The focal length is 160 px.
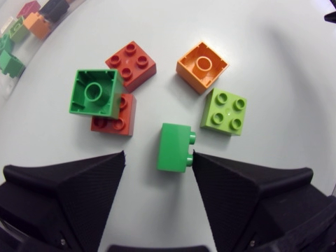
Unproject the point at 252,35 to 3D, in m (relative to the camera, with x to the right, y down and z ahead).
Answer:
(0.103, -0.103, 0.146)

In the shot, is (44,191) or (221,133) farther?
(221,133)

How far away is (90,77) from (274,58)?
19.5 centimetres

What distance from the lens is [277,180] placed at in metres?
0.039

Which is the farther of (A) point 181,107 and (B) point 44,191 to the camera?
(A) point 181,107

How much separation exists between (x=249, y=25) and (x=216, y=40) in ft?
0.193

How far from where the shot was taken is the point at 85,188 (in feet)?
0.186

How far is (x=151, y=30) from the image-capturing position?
14.2 cm

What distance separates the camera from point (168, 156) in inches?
4.06

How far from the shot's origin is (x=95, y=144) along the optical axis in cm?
13.2

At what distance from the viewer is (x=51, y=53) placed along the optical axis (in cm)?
13.7

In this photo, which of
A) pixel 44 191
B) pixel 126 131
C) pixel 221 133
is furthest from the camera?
pixel 221 133

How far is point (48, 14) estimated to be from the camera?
110mm

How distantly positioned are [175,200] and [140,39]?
0.517 ft

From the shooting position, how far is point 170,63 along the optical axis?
14.0cm

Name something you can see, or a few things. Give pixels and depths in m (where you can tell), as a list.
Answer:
- lime brick (224, 111): 0.119 m
- red brick (116, 120)
- green brick (175, 146): 0.104 m
- orange brick (202, 65): 0.129 m

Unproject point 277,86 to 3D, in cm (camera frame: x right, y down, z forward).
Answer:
(12.2, -4.0, 14.2)

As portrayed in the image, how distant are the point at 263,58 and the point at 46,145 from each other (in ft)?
0.836
